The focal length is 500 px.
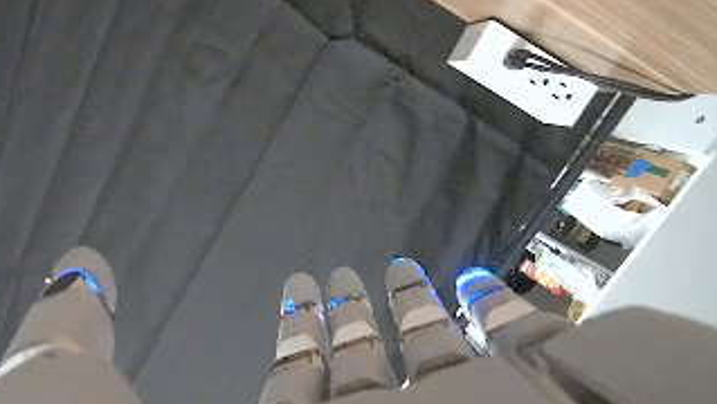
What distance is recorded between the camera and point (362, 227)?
0.792 m

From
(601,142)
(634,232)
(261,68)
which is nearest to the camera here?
(261,68)

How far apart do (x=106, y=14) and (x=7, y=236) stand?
390 mm

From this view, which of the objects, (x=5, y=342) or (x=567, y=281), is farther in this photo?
(x=567, y=281)

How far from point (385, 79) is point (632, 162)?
4.144 ft

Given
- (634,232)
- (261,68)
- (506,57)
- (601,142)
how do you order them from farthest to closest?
1. (634,232)
2. (601,142)
3. (261,68)
4. (506,57)

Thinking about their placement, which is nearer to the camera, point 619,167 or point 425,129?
point 425,129

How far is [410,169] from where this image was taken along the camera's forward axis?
0.778 metres

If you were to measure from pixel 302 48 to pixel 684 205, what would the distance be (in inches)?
49.29

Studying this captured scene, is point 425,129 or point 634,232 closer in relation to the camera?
point 425,129

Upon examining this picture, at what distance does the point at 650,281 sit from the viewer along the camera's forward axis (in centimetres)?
162.2

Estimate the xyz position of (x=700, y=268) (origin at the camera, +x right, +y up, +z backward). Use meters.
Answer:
(0.875, -0.181, -1.620)

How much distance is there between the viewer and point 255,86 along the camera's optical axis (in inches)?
29.02

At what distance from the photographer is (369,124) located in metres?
0.760

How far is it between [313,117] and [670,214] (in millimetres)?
1199

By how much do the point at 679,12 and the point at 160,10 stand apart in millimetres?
577

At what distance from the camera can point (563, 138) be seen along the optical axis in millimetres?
789

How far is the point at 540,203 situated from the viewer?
80.8 cm

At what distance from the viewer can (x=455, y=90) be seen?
2.482 ft

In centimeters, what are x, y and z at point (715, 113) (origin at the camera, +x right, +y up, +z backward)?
(85.2, 18.6, -156.9)

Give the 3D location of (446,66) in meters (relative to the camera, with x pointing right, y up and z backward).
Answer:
(0.104, 0.162, -0.746)

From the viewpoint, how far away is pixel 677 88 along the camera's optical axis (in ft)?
1.798
